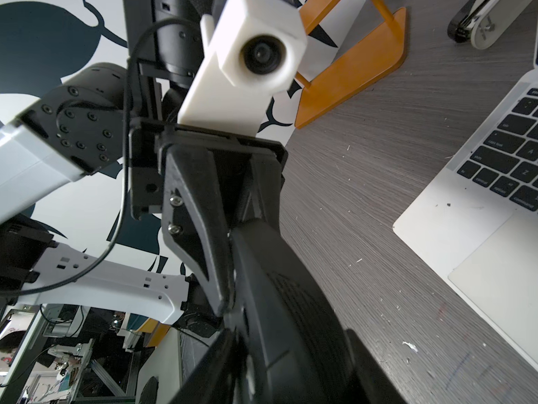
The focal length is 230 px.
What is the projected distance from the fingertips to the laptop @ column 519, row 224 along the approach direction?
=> Approx. 12.1 centimeters.
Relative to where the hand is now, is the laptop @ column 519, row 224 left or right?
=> Right.
